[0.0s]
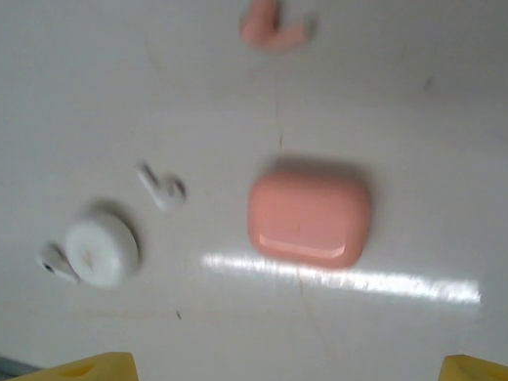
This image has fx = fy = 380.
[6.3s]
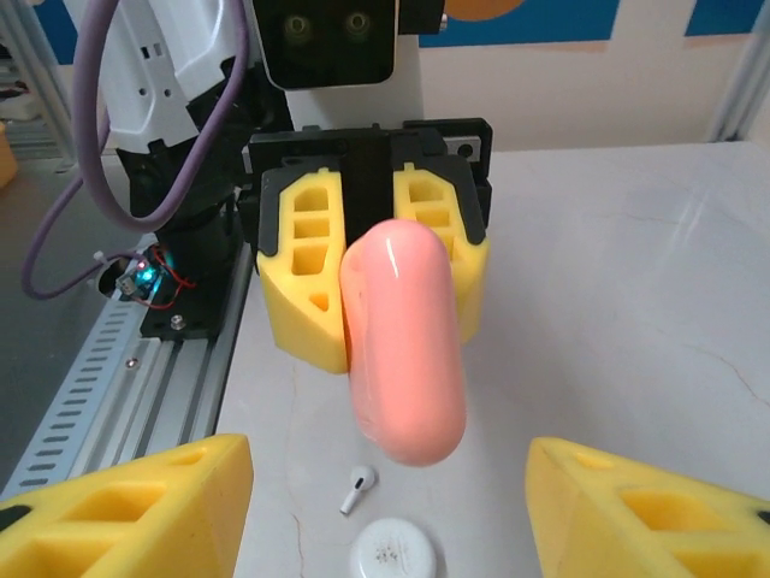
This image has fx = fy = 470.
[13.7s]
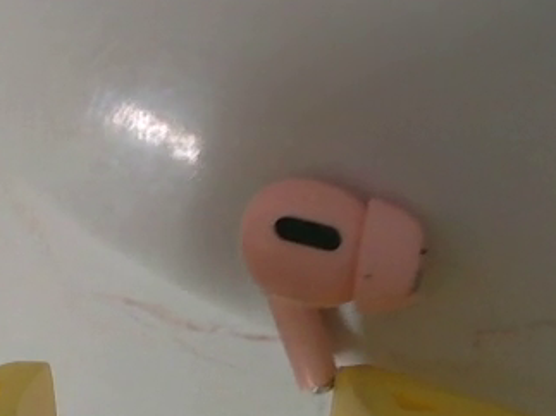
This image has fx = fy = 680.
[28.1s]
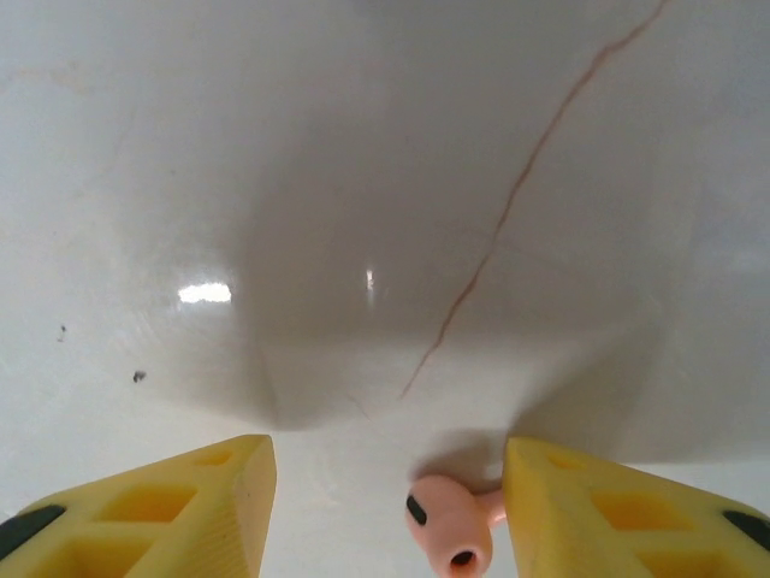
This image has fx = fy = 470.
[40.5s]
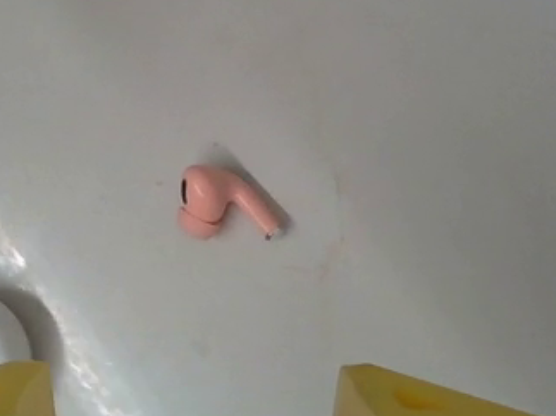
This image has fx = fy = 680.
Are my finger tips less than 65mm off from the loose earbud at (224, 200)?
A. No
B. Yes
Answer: A. No
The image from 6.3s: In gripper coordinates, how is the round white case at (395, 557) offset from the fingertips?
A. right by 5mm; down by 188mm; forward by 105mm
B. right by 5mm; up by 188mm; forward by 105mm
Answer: A. right by 5mm; down by 188mm; forward by 105mm
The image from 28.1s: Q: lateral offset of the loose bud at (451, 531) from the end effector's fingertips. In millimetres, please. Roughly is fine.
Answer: Right by 12mm.
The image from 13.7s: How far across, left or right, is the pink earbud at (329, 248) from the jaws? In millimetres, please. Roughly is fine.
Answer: Right by 16mm.
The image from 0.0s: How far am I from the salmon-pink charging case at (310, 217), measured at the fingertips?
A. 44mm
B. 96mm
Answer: B. 96mm
